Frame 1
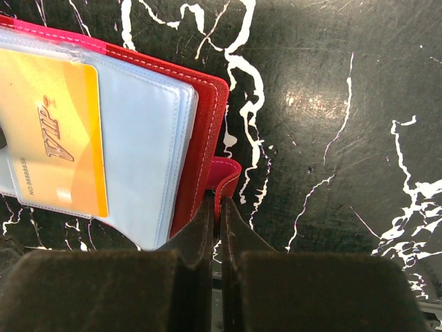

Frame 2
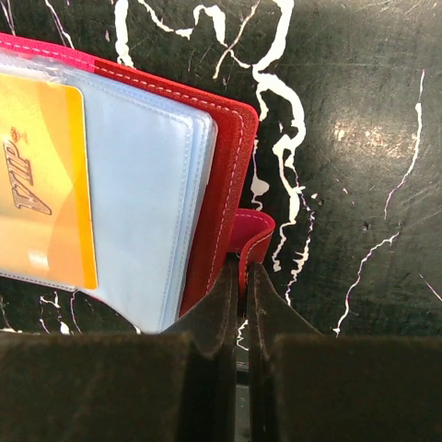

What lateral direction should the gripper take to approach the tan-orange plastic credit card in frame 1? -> Left
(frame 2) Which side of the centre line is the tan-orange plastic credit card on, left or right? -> Left
